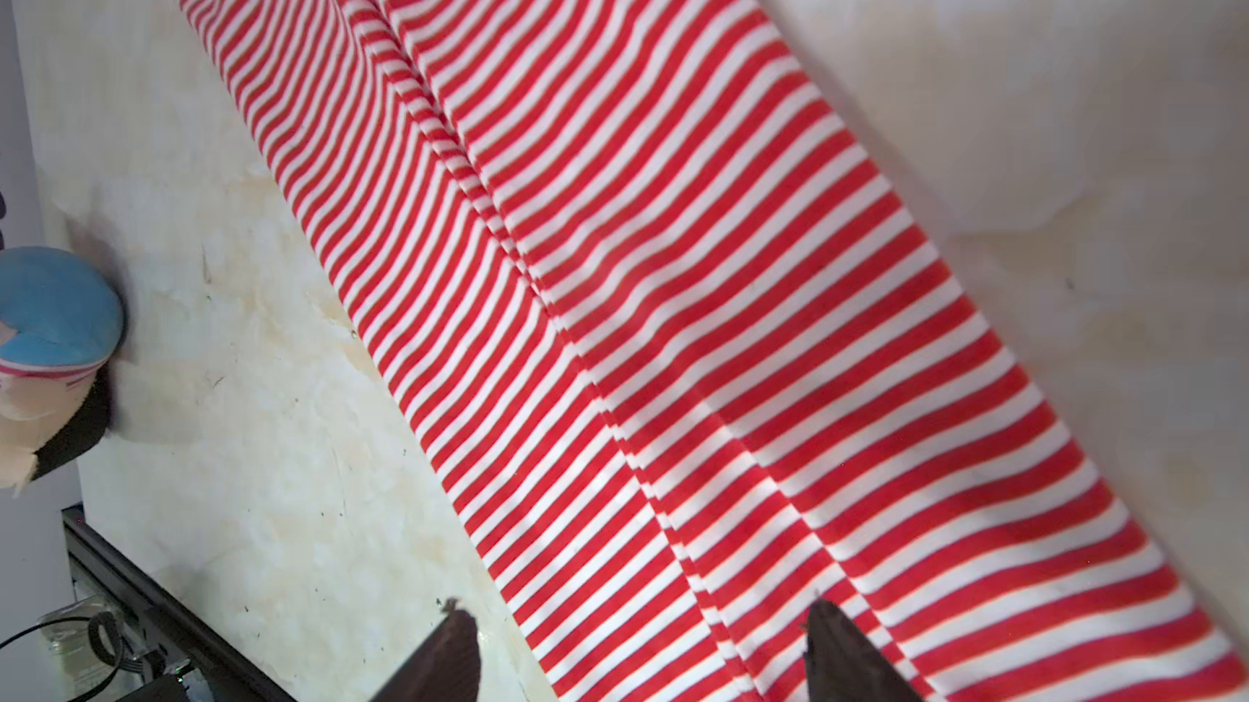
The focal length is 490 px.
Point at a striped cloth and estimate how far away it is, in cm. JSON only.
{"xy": [724, 413], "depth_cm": 15.0}
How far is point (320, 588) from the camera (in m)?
0.28
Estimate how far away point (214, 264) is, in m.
0.30
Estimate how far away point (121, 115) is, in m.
0.33
